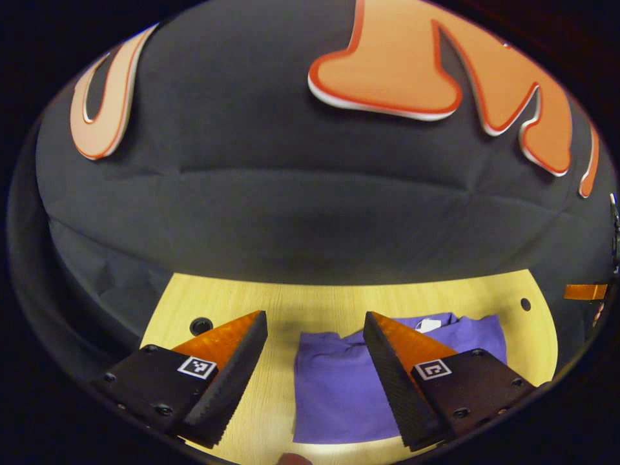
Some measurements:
### Quick one: the wooden table @ 262,303 nearer the lens than the purple garment @ 340,381? Reply YES or NO.
NO

### Say how far the wooden table @ 262,303 is from the purple garment @ 340,381. I need it in cm.
23.4

### am i right that pixel 363,375 is further from camera than pixel 378,88
Reply YES or NO.
YES

### How far is pixel 284,106 from where the picture was taken? I need it in cm.
14.3

